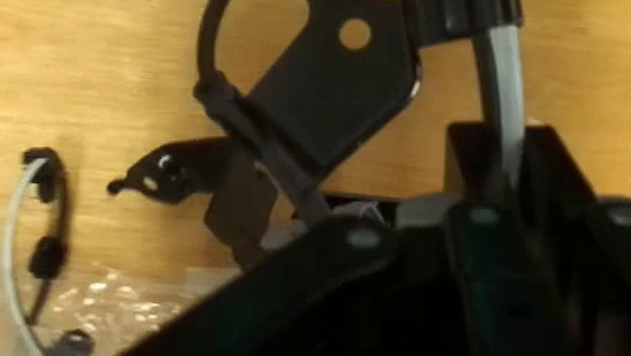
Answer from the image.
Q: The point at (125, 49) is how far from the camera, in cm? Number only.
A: 42.5
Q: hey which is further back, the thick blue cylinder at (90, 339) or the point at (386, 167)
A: Not found.
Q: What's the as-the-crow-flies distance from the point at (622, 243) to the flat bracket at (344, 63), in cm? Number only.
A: 8.3
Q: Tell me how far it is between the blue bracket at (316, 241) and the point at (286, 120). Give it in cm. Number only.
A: Not in this picture.
